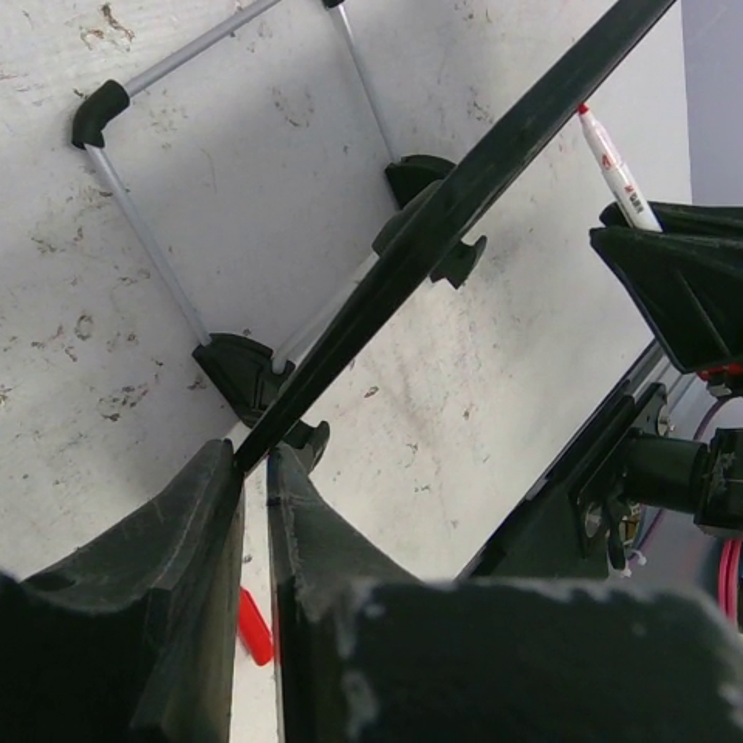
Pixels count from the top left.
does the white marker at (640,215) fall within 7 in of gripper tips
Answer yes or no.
No.
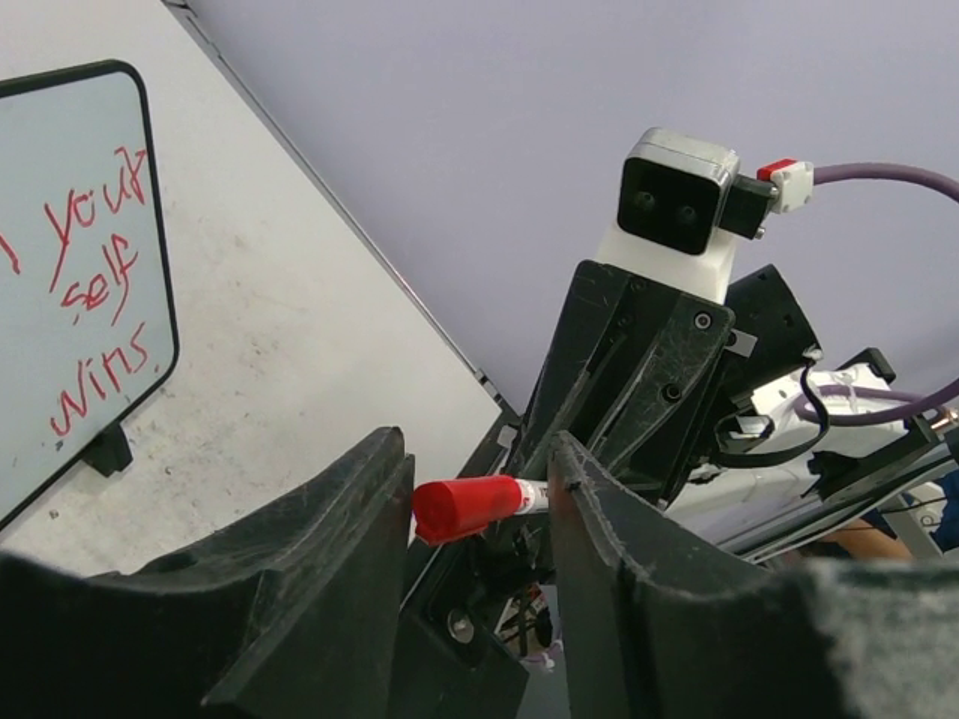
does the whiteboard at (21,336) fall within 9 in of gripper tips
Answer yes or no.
No.
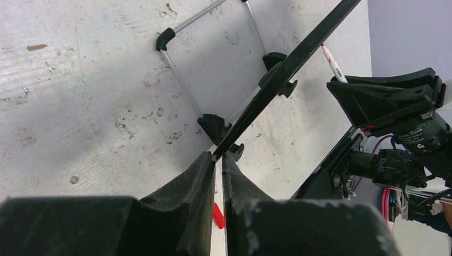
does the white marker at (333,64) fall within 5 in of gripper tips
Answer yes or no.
No.
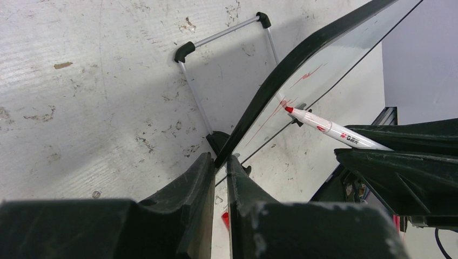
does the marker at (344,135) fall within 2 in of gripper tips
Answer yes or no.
No.
